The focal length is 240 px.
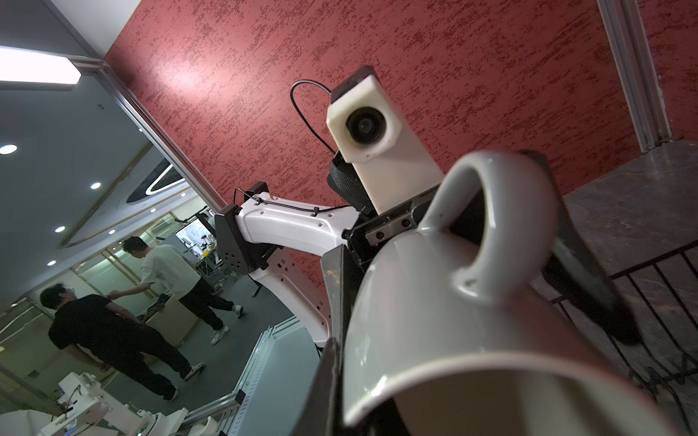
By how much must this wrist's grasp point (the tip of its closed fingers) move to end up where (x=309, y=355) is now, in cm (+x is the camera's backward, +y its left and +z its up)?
(-62.8, 10.4, -34.2)

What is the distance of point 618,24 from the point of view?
1.603ft

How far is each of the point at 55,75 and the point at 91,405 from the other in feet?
2.492

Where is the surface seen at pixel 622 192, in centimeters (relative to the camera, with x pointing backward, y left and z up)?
(-49.4, -56.3, 3.9)

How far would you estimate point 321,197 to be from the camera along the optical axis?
0.730 metres

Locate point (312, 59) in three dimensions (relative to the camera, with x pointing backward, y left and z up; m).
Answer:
(-0.592, 0.078, 0.347)

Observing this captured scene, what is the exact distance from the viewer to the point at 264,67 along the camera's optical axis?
61.0 cm

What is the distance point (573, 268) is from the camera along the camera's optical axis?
0.087 metres

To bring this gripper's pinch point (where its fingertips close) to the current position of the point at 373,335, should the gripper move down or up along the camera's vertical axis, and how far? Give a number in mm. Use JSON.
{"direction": "up", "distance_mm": 20}

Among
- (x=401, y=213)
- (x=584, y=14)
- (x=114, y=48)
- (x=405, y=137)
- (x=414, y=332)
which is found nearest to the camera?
(x=414, y=332)

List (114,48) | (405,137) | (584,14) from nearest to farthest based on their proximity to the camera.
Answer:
(405,137), (584,14), (114,48)

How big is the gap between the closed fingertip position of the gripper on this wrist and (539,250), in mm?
73

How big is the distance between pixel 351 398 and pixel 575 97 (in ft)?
2.573

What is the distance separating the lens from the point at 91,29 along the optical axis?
0.624m

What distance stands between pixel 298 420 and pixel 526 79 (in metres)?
0.735

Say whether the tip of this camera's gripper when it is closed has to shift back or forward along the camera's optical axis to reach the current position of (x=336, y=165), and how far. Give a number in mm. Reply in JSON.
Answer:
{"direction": "forward", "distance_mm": 149}

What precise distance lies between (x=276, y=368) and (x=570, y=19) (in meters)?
1.125

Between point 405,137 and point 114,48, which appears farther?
point 114,48

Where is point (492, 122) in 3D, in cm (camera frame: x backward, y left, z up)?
(-59.9, -36.1, 20.9)

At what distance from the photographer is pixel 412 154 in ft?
0.480

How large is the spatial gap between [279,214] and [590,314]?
303 mm

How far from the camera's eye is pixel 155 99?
0.673 meters

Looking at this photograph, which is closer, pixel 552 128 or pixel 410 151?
pixel 410 151

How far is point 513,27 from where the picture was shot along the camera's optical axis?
20.67 inches

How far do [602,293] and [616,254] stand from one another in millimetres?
510

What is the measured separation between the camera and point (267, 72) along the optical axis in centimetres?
61.4

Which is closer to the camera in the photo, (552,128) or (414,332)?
(414,332)
